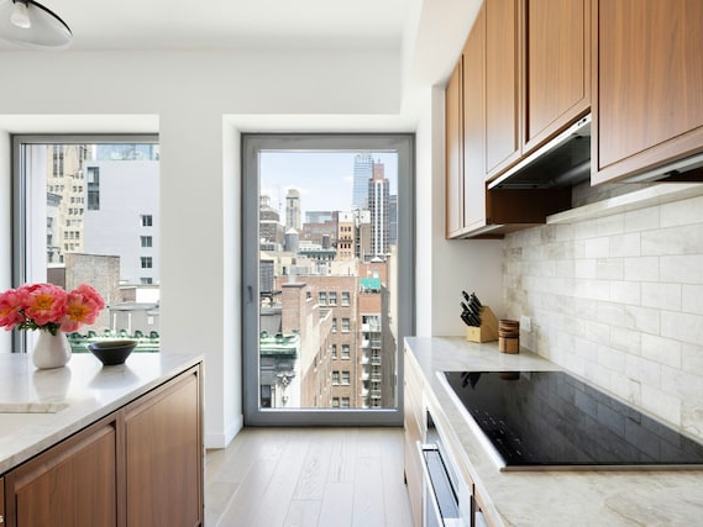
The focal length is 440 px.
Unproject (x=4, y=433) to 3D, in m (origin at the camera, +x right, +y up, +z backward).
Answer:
(-1.04, -0.51, -1.35)

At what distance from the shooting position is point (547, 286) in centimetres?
203

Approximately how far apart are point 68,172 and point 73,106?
2.45 ft

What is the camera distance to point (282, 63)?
10.4 ft

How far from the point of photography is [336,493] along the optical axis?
2524 mm

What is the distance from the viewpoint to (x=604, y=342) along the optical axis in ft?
5.10

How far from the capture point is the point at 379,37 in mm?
2956

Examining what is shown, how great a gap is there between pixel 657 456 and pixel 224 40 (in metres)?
3.24

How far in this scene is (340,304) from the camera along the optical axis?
3704mm

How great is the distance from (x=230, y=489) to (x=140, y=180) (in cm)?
248

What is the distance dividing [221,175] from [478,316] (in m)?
2.02

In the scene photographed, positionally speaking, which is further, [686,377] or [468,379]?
[468,379]

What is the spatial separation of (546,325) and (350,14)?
7.01 ft

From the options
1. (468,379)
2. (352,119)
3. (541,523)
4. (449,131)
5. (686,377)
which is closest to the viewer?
(541,523)

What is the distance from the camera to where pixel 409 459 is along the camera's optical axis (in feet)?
7.61

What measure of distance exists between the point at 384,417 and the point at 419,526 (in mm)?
1732

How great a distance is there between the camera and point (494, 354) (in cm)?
213

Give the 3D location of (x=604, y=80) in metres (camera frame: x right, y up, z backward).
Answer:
(0.54, 0.39, -0.93)

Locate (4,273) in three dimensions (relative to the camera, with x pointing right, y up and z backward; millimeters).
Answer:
(-2784, -80, -3610)

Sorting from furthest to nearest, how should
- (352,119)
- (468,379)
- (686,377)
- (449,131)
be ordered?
(352,119)
(449,131)
(468,379)
(686,377)

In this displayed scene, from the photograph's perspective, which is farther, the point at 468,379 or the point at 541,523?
the point at 468,379

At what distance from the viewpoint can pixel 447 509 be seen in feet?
3.89

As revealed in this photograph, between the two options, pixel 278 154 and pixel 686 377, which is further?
pixel 278 154
